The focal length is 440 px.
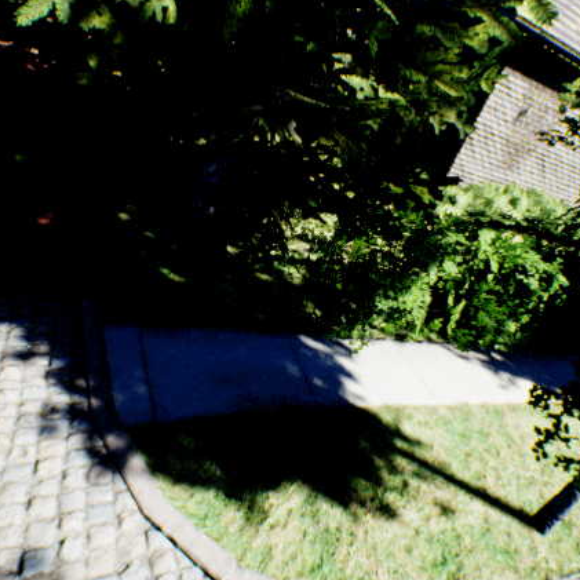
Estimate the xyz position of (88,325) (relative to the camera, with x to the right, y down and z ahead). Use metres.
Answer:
(-1.97, 0.34, 4.44)

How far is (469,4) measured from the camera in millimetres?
3768

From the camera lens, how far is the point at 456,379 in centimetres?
598

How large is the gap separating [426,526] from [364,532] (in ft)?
2.06

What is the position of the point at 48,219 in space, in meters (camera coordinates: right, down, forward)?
(-3.00, -0.90, 5.56)

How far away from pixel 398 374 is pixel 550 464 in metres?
1.95

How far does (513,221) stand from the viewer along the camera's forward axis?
1006 cm

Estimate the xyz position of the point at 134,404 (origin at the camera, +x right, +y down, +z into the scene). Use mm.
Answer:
(-1311, 954, 3849)

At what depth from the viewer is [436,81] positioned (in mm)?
4113

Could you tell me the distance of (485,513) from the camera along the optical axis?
4.21 m

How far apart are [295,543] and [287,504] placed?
0.95 ft

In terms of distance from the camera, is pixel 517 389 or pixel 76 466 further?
pixel 517 389

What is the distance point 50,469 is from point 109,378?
0.91 meters

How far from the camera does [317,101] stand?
509cm

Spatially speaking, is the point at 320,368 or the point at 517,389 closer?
the point at 320,368

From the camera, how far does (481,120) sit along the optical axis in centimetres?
902

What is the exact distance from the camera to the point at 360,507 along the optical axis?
149 inches

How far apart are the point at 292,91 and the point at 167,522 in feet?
13.7

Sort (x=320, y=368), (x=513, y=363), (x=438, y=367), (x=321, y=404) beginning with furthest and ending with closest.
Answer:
1. (x=513, y=363)
2. (x=438, y=367)
3. (x=320, y=368)
4. (x=321, y=404)

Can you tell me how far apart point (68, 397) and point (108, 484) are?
0.86m

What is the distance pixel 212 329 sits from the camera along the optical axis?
16.5 feet

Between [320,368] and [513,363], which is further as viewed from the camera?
[513,363]

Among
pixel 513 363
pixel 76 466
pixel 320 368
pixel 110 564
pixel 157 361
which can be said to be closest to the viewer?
pixel 110 564
